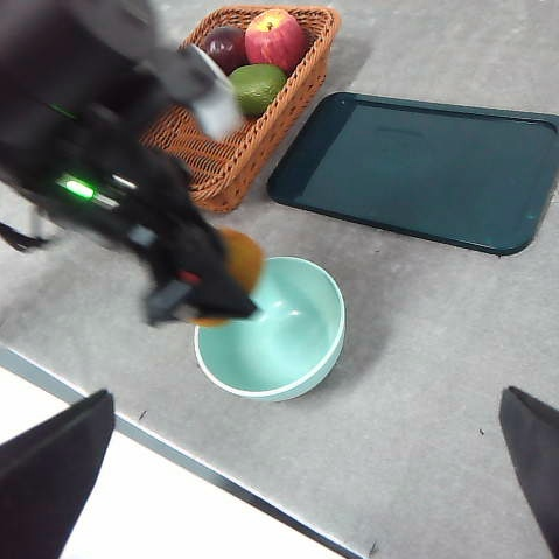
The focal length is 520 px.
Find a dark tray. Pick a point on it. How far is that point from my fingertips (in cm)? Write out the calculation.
Where the fingertips would meet: at (311, 404), depth ~ 12.3 cm
Dark tray: at (426, 169), depth ~ 50.8 cm
Ahead = object depth - fingertip depth = 50.8 - 12.3 = 38.5 cm
Right of the fingertips ~ 11.4 cm
Down from the fingertips ~ -13.5 cm
Straight-line distance = sqrt(ahead**2 + right**2 + down**2) = sqrt(38.5**2 + 11.4**2 + (-13.5)**2) = 42.4 cm
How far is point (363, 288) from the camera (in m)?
0.459
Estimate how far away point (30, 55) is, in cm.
21.7
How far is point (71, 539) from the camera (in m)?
0.405
